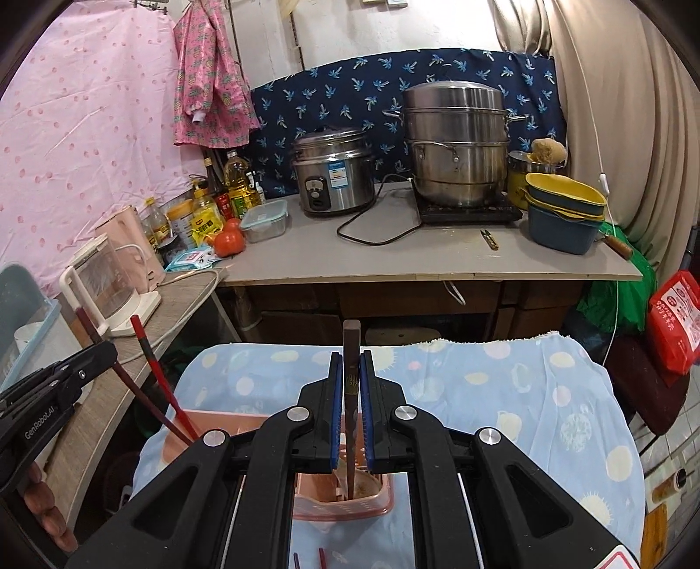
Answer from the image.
lens-to-spot at pixel column 442, row 119 distance ... 50.2cm
lens-to-spot at pixel column 330, row 314 distance ... 78.8cm
lens-to-spot at pixel column 159, row 463 distance ... 27.4cm
lens-to-spot at pixel column 489, row 494 distance ... 4.4cm
lens-to-spot at pixel column 229, row 290 distance ... 75.1cm
lens-to-spot at pixel column 281, row 422 distance ... 7.1cm
